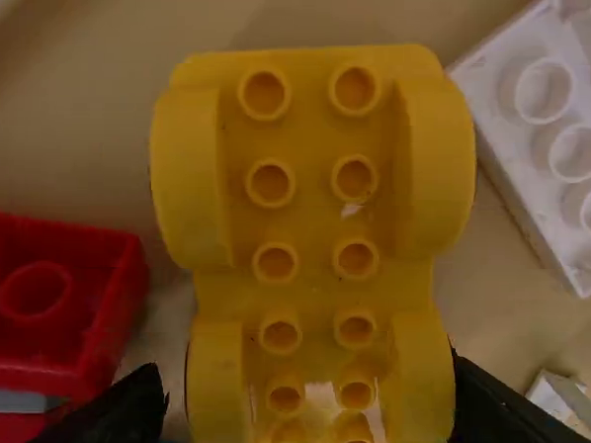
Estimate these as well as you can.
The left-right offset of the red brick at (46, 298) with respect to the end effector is 55 mm left.
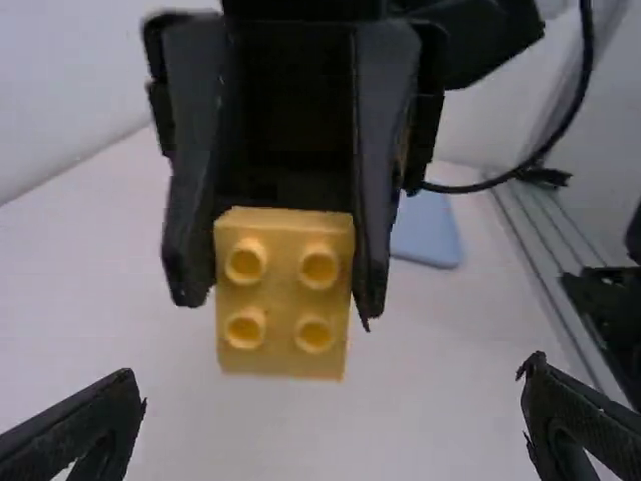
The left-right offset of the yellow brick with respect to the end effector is 10 mm left.
